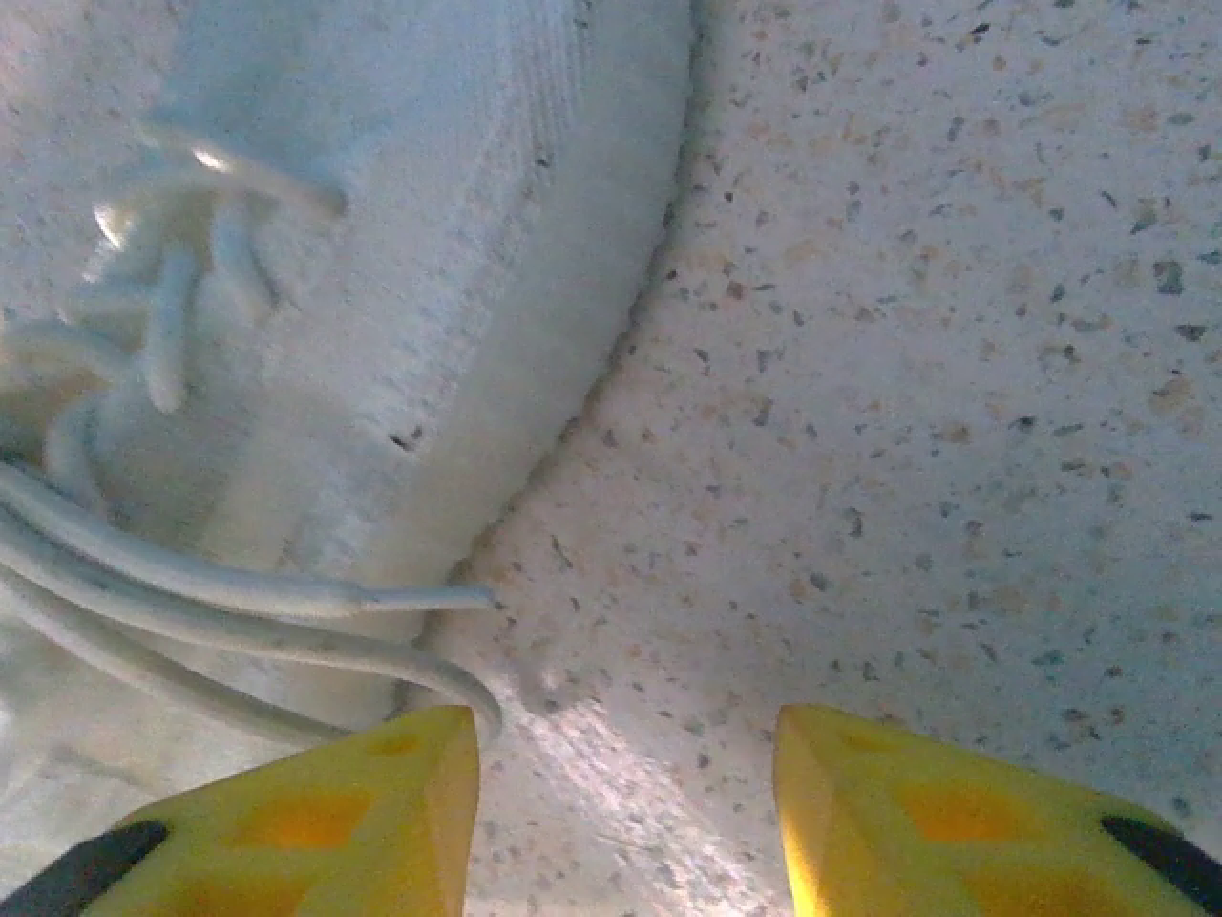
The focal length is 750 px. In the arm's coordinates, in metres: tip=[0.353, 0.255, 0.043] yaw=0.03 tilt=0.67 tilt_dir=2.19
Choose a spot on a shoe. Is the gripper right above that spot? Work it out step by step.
Shoe: at (382, 230)
Where the gripper would land: (704, 692)
Offset right in the image ≈ -0.038 m
Offset up in the image ≈ 0.072 m
Image right, in the arm's axes = (cos(yaw), sin(yaw)) = (cos(0.03), sin(0.03)) = (1.000, 0.030)
Image up, in the arm's axes = (-sin(yaw), cos(yaw)) = (-0.030, 1.000)
Move = offset right * image right + offset up * image up = -0.038 * (1.000, 0.030) + 0.072 * (-0.030, 1.000) = (-0.040, 0.071) m
New position = tip + move = (0.353, 0.255) + (-0.040, 0.071) = (0.313, 0.326) m
Length of the move = sqrt((-0.040)^2 + 0.071^2) = 0.081 m
Lined up (within 0.02 m)? 0.081 >= 0.02, so no
